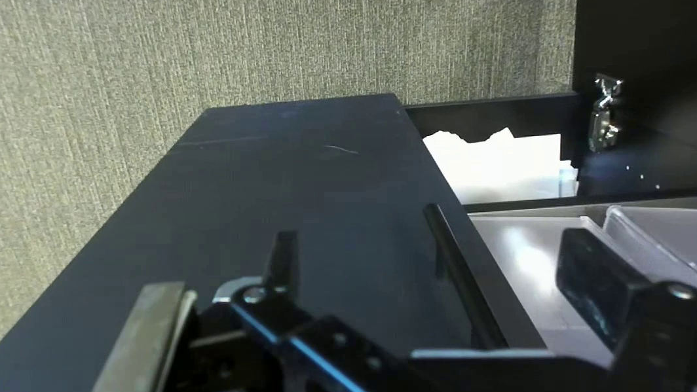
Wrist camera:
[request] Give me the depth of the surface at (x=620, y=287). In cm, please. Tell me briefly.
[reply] About 12.7 cm from the camera.
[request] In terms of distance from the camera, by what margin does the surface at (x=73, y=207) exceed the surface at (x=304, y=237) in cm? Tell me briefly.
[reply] About 59.5 cm further away.
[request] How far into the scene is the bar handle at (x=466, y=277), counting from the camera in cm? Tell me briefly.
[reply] 25.2 cm from the camera.
